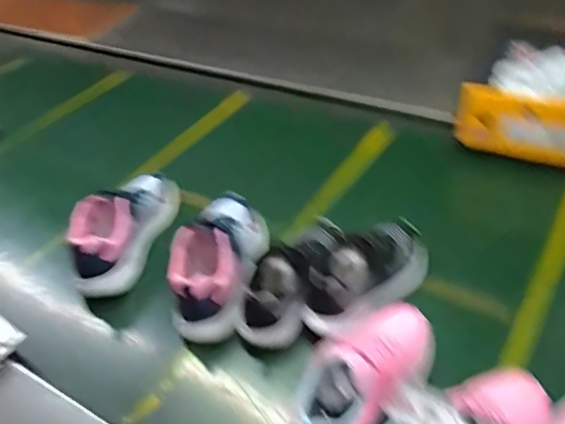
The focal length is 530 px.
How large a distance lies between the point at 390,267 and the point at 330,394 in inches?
7.96

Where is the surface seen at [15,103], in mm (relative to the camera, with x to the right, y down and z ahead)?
(-635, -259, 1260)

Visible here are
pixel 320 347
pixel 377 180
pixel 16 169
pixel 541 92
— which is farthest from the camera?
pixel 16 169

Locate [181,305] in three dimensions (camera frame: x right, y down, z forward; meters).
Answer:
(-0.130, 0.120, 0.684)

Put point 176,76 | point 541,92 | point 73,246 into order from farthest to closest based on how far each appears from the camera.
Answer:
point 176,76 → point 541,92 → point 73,246

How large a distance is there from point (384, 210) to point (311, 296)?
29.4 centimetres

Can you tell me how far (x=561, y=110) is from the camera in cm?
83.4

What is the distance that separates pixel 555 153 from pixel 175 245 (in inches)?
24.86

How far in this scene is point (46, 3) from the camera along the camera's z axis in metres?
1.72

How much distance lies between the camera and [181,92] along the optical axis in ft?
4.12

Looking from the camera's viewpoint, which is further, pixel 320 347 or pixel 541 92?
pixel 541 92

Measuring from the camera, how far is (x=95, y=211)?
79.2cm

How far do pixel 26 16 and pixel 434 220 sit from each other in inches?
58.89

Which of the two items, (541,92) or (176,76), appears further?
(176,76)

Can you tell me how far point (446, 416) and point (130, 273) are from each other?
48.2 cm

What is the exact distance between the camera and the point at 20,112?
1.25m

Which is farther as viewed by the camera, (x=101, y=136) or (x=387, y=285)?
(x=101, y=136)

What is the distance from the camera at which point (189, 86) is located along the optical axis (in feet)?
4.13

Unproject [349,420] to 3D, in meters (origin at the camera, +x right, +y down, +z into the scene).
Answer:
(0.067, 0.208, 0.529)

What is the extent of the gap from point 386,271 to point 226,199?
285mm

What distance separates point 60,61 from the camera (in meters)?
1.35

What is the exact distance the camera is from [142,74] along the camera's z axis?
49.85 inches

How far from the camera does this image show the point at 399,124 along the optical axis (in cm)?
101.5
